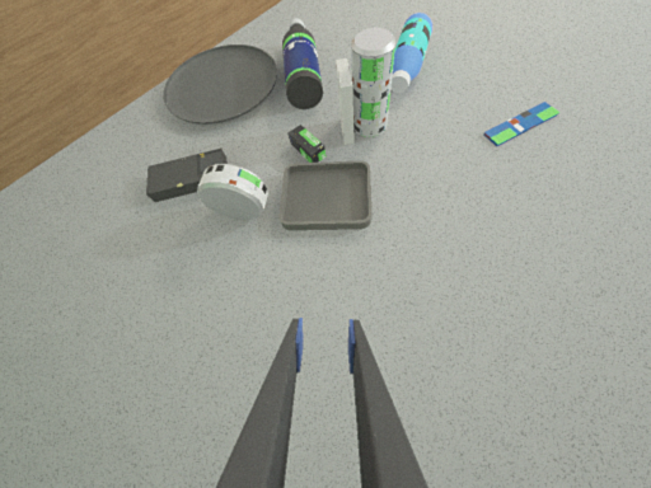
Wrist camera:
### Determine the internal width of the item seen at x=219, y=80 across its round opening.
around 20.8 cm

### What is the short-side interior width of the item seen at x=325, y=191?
around 9.5 cm

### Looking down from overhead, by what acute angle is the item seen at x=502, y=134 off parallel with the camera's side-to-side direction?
around 28°

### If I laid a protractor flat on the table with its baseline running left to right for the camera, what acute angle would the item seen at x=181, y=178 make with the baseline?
around 13°

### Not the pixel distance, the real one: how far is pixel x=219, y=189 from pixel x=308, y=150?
around 14.7 cm

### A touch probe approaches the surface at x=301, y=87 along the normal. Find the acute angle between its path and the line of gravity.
around 90°

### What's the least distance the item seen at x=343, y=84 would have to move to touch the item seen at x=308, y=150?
around 3.6 cm

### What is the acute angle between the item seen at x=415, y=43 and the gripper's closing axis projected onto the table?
around 73°

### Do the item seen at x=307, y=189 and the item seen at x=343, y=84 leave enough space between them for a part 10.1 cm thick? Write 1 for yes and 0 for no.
0

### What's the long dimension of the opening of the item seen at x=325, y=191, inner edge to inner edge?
around 11.7 cm

